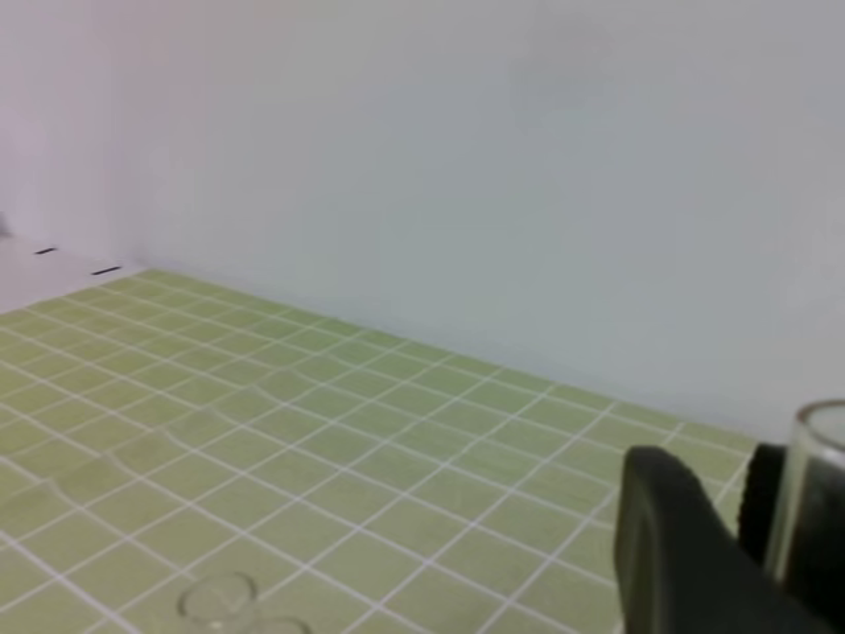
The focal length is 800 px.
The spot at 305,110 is 180 millimeters above the work surface.
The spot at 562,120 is 184 millimeters above the work surface.
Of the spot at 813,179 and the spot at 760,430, the spot at 813,179 is higher.
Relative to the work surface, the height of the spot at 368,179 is 129 millimeters.
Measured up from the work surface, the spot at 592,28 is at 239 millimeters.
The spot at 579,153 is 164 millimeters above the work surface.
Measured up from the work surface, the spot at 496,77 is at 210 millimeters.
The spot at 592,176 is 150 millimeters above the work surface.
